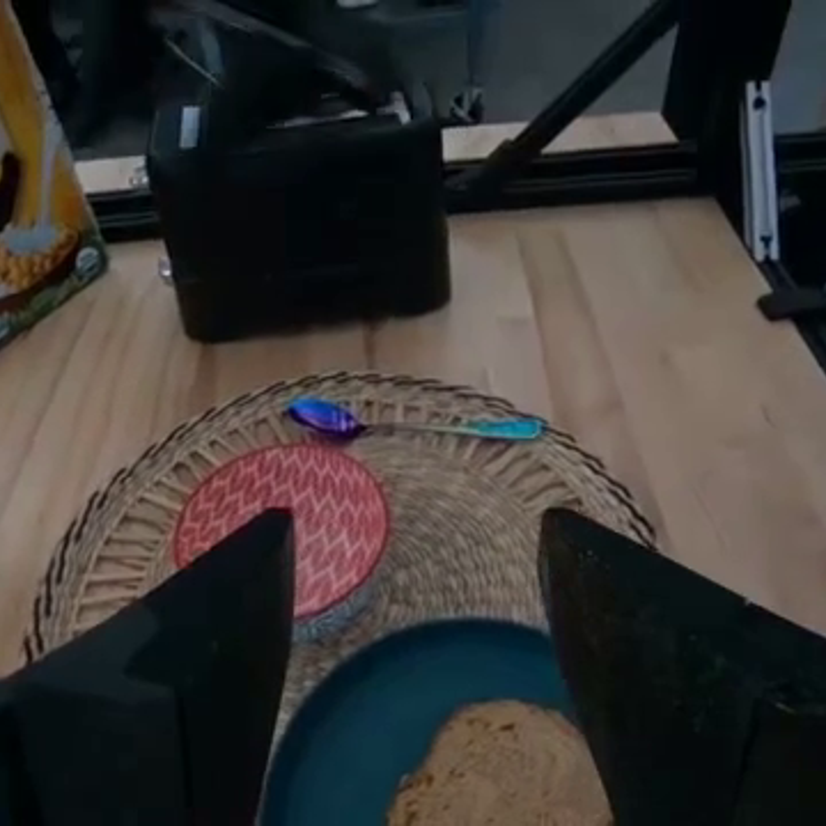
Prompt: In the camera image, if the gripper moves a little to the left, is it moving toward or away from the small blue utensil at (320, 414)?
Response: toward

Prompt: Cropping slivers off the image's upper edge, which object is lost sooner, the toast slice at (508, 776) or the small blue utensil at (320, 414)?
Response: the small blue utensil

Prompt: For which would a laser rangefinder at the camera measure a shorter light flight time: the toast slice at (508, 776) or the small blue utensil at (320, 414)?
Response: the toast slice

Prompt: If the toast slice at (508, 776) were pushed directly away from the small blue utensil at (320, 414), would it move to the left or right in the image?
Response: right

